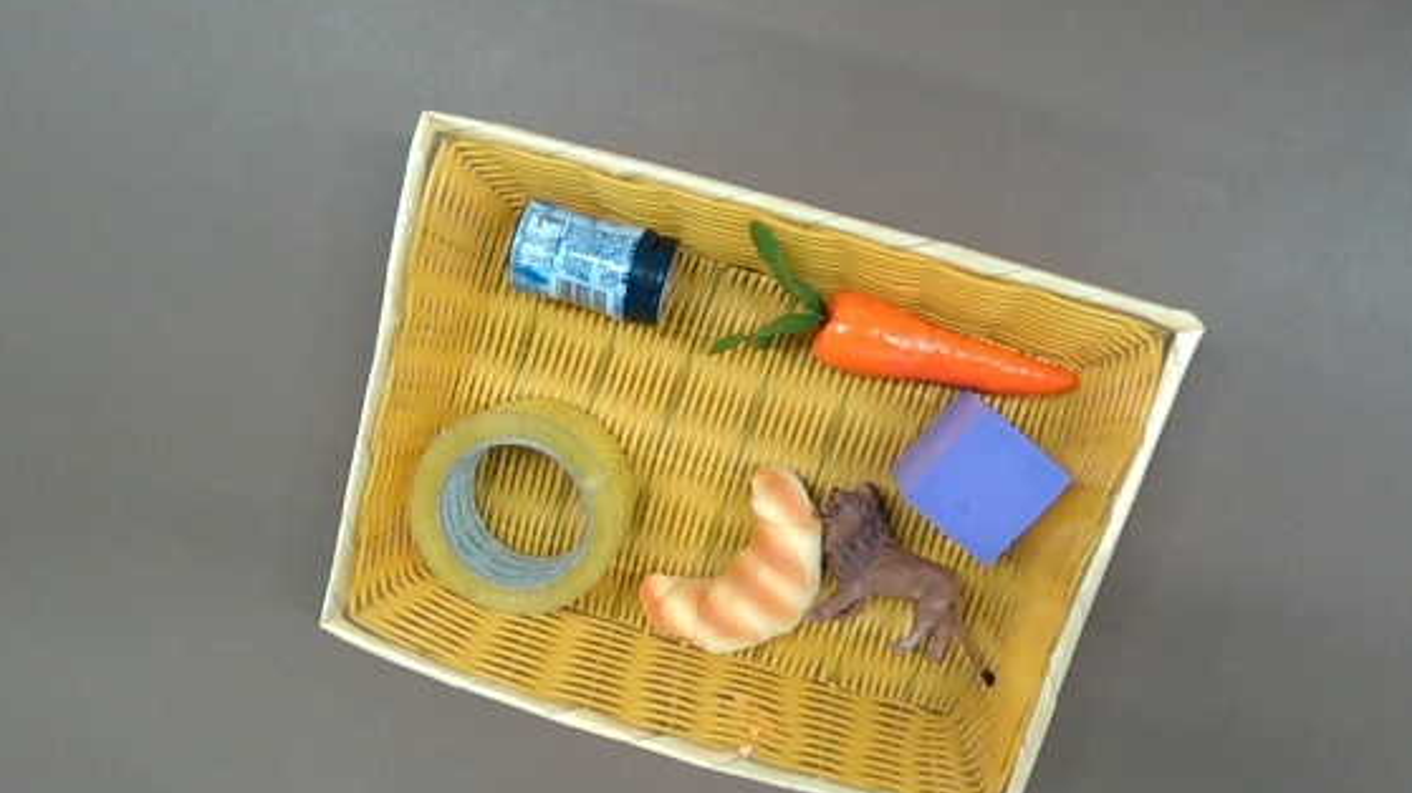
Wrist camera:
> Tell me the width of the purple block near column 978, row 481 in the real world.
3.0 inches
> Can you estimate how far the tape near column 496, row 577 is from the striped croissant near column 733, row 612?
5.1 inches
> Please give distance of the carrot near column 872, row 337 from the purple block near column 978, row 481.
3.6 inches
